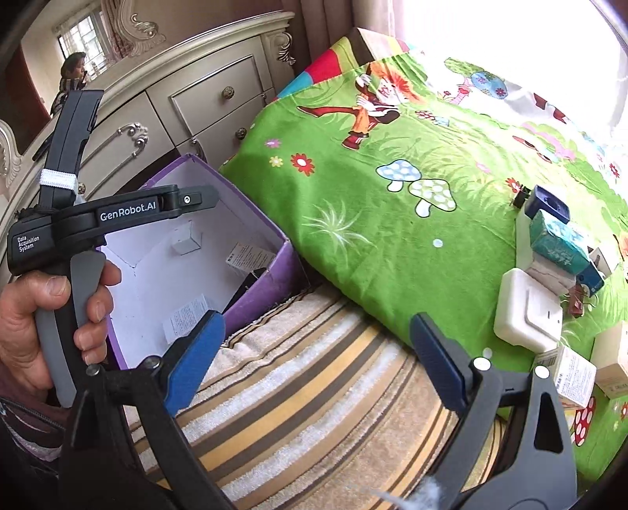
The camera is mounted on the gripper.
Input: How much distance lies between the spot at (325, 361) and the spot at (265, 374), point to point? Report lengths in centimeters. Tell me briefly.
Output: Roughly 4.3 centimetres.
Input: Is the spot at (184, 306) further away from the camera than the spot at (316, 39)? (Y/N)
Output: N.
Input: How far are the spot at (341, 219) and the spot at (400, 427) from each other? Report lengths in centimeters. Answer in a sentence.
Output: It comes to 19.1 centimetres.
